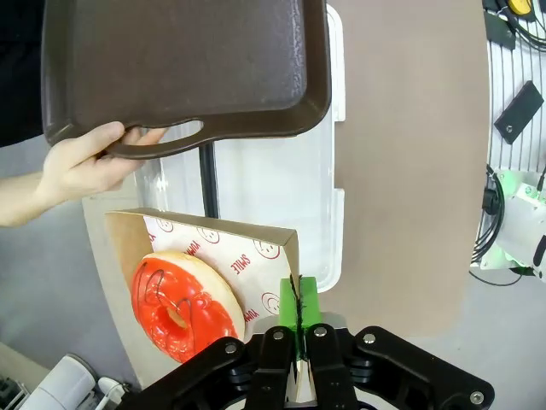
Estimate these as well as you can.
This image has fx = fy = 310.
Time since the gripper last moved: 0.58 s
Is it the case that the surface at x=139, y=360 is closer to the camera than the surface at x=304, y=208? Reply YES or NO. Answer: NO
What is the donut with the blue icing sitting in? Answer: The donut's icing is red-orange, not blue, and it is sitting in an open cardboard box.
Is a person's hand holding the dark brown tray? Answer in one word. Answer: Yes
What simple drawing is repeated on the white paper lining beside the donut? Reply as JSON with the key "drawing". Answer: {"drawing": "smiley face"}
please estimate depth for the surface at x=159, y=335
[cm] Answer: 17.2 centimeters
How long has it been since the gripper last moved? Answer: 0.58 s
What depth does the camera see the carton at x=256, y=243 at in cm? Answer: 15.4 centimeters
